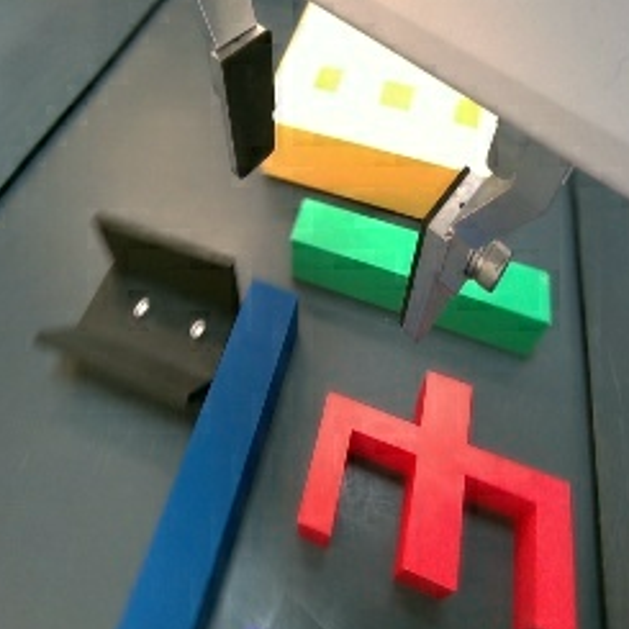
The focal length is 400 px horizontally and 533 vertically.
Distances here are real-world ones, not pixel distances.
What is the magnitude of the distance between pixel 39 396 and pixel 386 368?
0.264 m

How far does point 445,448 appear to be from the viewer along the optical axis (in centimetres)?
25.7

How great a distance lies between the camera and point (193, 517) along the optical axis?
22.8 cm

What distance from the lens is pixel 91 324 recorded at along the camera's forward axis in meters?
0.317

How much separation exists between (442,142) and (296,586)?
11.29 inches

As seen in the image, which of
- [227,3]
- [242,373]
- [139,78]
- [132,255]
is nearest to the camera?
[227,3]

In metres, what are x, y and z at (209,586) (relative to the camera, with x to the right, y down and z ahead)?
(-0.059, 0.114, 0.222)

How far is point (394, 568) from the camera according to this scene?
0.253 m

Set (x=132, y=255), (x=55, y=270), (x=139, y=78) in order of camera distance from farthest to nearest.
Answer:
(x=139, y=78) > (x=55, y=270) > (x=132, y=255)

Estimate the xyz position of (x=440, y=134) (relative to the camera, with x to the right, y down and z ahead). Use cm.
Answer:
(11.1, -11.9, 35.3)

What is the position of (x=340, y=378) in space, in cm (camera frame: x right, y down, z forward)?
(2.0, 3.7, 31.0)

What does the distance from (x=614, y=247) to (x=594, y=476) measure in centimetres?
14.9

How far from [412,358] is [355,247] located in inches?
3.12

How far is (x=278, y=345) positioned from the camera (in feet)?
0.913

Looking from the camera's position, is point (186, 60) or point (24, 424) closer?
point (24, 424)

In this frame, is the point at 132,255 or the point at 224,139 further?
the point at 224,139

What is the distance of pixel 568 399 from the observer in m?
0.307

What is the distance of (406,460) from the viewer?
263 mm

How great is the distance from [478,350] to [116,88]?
0.450 metres

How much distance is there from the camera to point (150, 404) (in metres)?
0.296

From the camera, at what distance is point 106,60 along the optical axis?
0.477 meters

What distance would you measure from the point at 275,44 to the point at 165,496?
1.408 ft

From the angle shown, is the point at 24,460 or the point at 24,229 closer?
the point at 24,460
